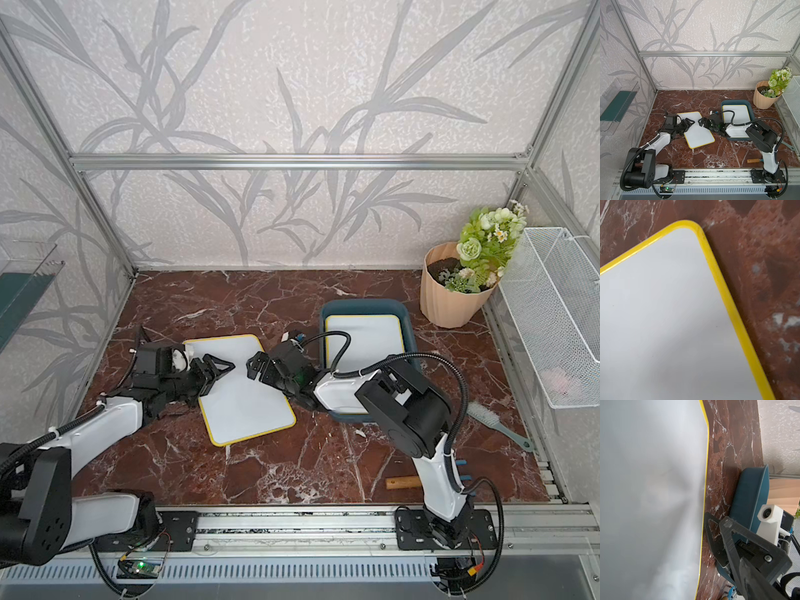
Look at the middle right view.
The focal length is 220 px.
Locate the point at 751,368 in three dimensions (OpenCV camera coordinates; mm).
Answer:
(27, 34, 114)

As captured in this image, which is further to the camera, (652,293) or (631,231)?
(631,231)

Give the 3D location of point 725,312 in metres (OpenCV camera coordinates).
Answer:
(0.015, 0.007, 0.130)

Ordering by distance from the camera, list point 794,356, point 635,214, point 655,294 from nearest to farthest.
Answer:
point 794,356, point 655,294, point 635,214

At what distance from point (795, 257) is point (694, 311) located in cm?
6.3

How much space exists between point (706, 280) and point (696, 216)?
0.181ft

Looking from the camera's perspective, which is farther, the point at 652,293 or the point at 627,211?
the point at 627,211

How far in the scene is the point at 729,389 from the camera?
115 millimetres

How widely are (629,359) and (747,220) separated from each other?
0.382ft

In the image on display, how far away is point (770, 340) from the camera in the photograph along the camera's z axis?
0.11m

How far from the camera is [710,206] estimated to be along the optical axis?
16.2 centimetres

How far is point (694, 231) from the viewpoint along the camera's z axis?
0.522ft

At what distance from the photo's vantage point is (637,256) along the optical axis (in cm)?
17.8

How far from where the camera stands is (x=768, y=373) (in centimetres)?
11.2

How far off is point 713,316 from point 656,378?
53 mm

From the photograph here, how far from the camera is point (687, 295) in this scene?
146 millimetres

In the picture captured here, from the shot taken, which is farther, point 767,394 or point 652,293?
point 652,293

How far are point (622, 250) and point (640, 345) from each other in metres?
0.14

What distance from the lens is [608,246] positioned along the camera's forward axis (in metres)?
0.28

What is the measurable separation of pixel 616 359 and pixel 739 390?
9.5 centimetres

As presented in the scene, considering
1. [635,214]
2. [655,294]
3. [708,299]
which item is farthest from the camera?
[635,214]

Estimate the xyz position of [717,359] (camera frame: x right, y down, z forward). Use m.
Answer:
(0.010, 0.032, 0.123)

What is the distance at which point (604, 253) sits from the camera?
28.9 centimetres
